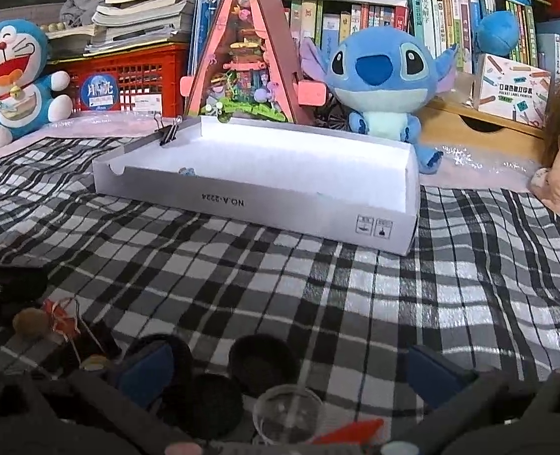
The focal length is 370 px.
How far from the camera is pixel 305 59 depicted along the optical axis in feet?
1.669

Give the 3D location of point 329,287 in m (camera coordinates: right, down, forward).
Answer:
(0.031, 0.038, 0.232)

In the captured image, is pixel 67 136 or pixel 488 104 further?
pixel 67 136

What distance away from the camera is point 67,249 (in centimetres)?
25.4

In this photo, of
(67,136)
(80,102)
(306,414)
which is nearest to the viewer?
(306,414)

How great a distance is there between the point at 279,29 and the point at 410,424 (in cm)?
49.1

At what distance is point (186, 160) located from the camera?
41.7 centimetres

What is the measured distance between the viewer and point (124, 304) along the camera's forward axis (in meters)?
0.208

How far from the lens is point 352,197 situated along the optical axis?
1.160ft

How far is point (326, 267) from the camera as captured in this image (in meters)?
0.250

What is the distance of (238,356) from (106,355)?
68 mm

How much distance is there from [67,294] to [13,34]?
58.7 cm

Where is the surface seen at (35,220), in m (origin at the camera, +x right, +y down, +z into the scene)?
(-0.222, -0.011, 0.284)

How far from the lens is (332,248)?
270mm

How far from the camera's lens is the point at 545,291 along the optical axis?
0.241m

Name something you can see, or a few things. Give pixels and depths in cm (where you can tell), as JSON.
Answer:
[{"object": "clear glass cup", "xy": [287, 414]}, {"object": "black clip", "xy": [168, 134], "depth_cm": 44.1}]

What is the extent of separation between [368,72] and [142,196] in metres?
0.298

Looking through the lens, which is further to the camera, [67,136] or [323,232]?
[67,136]
